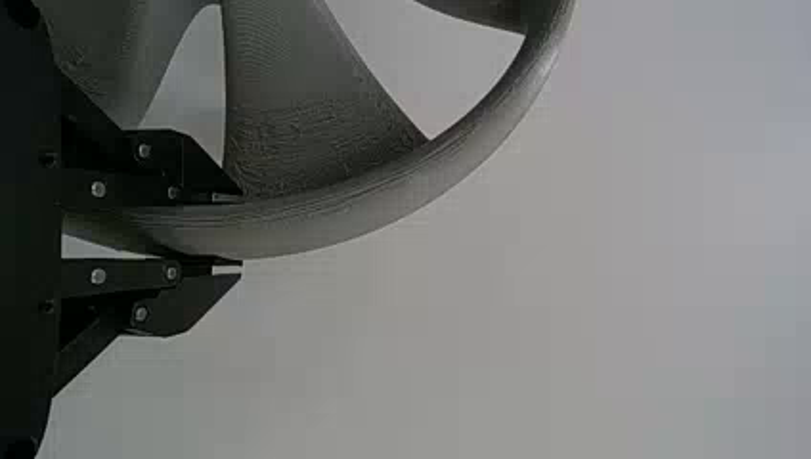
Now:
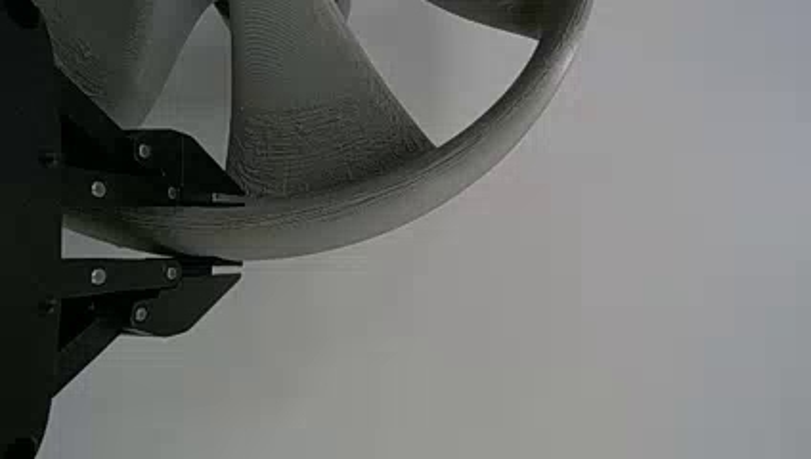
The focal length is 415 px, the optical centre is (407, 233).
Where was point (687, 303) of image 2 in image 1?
[575, 306]
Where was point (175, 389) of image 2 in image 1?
[193, 369]
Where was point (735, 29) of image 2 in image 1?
[624, 95]
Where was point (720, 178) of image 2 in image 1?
[605, 212]
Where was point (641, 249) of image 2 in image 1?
[543, 266]
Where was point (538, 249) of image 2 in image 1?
[466, 265]
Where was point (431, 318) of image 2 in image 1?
[384, 317]
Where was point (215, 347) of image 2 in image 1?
[222, 338]
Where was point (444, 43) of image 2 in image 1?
[399, 104]
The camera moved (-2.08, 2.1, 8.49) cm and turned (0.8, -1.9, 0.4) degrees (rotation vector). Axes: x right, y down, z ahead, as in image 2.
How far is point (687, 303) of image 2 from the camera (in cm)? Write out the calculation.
Same point in image 1: (575, 306)
Lens distortion: small
With the camera's turn undone = (575, 306) rotated by (-0.8, 1.9, -0.4) degrees = (592, 312)
Disparity in x = 592 - 687 = -95 px
Pixels from centre = 592 - 407 = 185 px
Depth = (focal length * move right - pixels from centre * move ahead) / disparity = (415 * (-2.08) - 185 * 8.49) / (-95) = (-863.2 - 1570.65) / (-95) = -2433.85 / (-95) = 25.6 cm
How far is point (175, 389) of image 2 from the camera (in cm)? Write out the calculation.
Same point in image 1: (193, 369)
Lens distortion: small
With the camera's turn undone = (193, 369) rotated by (-0.8, 1.9, -0.4) degrees = (210, 375)
Disparity in x = 210 - 175 = 35 px
Pixels from centre = 210 - 407 = -197 px
Depth = (focal length * move right - pixels from centre * move ahead) / disparity = (415 * (-2.08) - (-197) * 8.49) / 35 = (-863.2 - (-1672.53)) / 35 = 809.33 / 35 = 23.1 cm
